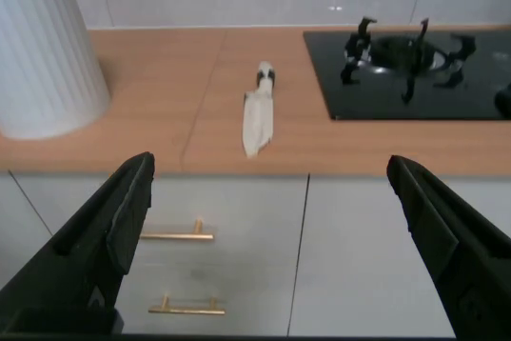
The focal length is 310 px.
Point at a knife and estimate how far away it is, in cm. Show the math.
Pixel: (258, 109)
Edges: (243, 109), (273, 110)
Size in pixels = sqrt((273 - 243)**2 + (110 - 109)**2) = 30 px
Physical size ~ 4.2 cm
Distance = focal length * physical size / size in pixels = 310 * 4.2 / 30 = 43.4 cm
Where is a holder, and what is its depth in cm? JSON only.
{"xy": [28, 62], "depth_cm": 35.0}
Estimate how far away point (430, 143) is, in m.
0.38
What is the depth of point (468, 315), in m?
0.08
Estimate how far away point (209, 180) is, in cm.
38.9
